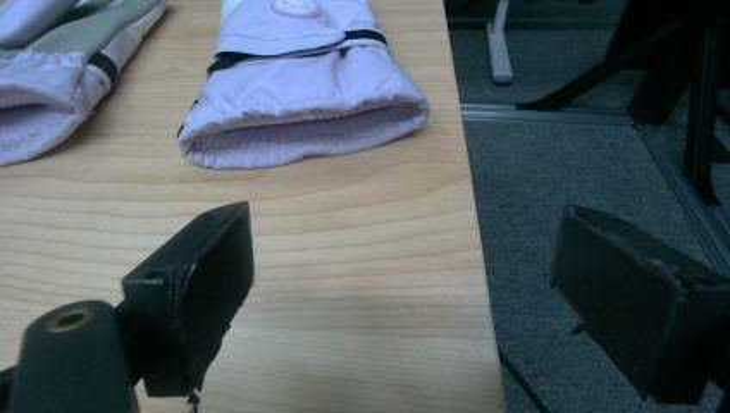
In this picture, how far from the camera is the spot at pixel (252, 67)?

18.8 cm from the camera.

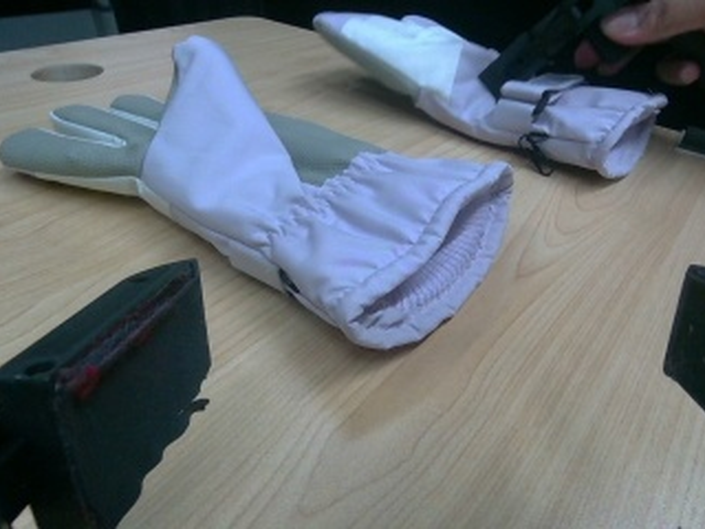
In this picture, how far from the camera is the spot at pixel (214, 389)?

15.6 cm from the camera.

